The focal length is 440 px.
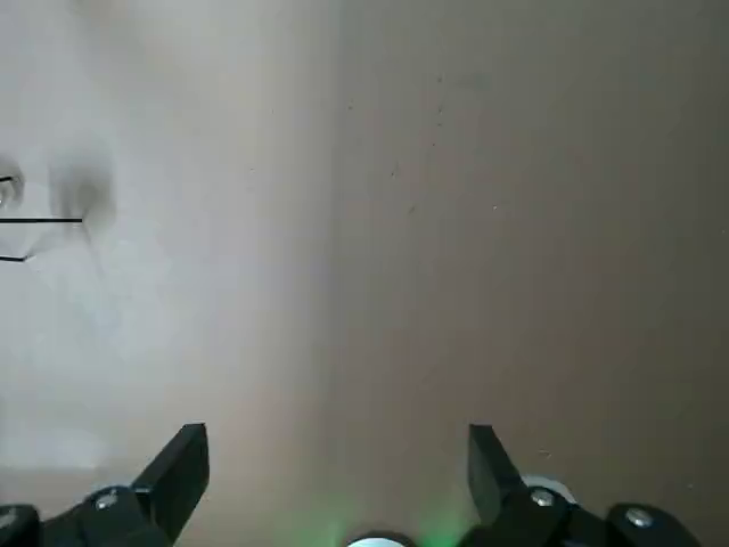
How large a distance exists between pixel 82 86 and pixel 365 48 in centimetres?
38.4

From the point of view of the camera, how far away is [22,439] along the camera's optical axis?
68.1 centimetres

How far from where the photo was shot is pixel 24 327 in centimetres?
65.1

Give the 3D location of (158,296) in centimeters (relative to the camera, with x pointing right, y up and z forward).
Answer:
(-30.0, -3.1, 63.6)

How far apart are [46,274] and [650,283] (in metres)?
0.861

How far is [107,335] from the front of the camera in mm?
648

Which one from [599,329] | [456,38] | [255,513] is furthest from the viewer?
[255,513]

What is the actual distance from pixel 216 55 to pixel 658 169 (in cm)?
60.5

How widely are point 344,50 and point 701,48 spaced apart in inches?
17.81

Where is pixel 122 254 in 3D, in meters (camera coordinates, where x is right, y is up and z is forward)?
(-0.348, 0.030, 0.627)

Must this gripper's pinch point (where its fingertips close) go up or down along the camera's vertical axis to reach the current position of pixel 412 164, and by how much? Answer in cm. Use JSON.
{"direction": "up", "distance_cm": 20.3}

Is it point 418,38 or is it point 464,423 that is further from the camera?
point 464,423

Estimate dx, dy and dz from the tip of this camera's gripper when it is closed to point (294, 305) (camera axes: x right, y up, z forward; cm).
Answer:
(-9.4, 1.1, 47.5)

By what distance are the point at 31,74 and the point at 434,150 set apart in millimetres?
552

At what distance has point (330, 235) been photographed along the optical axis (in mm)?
612

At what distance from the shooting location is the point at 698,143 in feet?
1.884

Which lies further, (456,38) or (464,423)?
(464,423)

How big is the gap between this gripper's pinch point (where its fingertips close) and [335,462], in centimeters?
56.2

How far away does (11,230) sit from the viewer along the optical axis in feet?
2.056

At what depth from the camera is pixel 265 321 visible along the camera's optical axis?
63.6 cm

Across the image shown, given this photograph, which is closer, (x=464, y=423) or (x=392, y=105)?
(x=392, y=105)

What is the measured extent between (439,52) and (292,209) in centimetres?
28.1

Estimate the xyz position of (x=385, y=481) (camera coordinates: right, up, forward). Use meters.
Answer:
(0.030, -0.314, 0.670)

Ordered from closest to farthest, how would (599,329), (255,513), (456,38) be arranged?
(456,38)
(599,329)
(255,513)

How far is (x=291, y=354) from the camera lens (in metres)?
0.643

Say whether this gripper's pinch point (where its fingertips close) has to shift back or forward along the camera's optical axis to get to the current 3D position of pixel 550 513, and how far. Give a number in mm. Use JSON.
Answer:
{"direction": "back", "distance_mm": 65}

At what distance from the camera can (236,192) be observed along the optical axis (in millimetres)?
607
